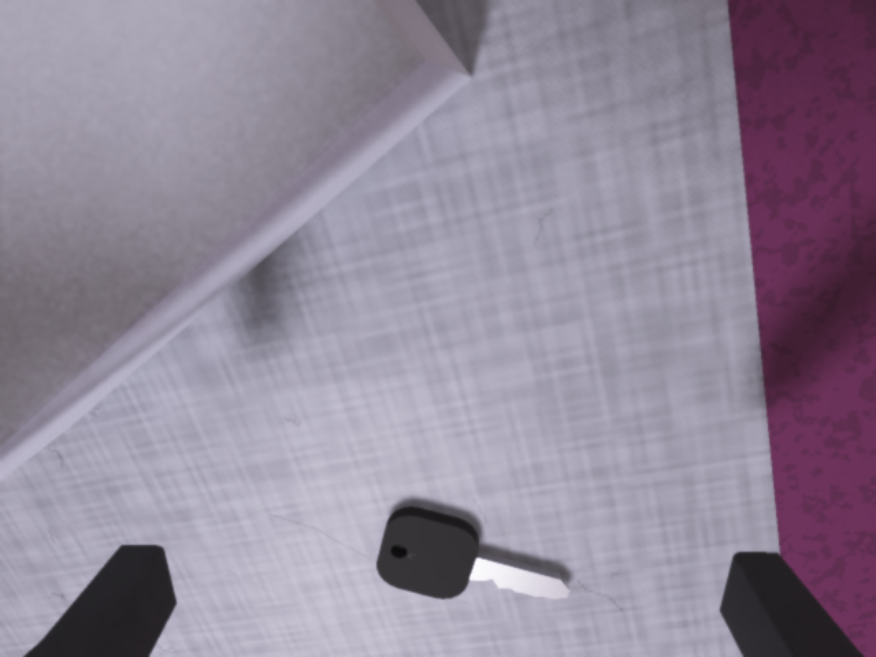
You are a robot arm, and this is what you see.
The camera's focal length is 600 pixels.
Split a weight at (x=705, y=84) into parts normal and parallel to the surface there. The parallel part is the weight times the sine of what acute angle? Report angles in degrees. 0
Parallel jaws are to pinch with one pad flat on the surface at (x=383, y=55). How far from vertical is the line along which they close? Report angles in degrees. 0
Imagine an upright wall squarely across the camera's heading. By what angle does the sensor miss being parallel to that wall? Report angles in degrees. 68
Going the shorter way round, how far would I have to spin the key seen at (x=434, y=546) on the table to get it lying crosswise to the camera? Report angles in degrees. 13
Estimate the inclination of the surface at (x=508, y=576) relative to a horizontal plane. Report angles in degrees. 0
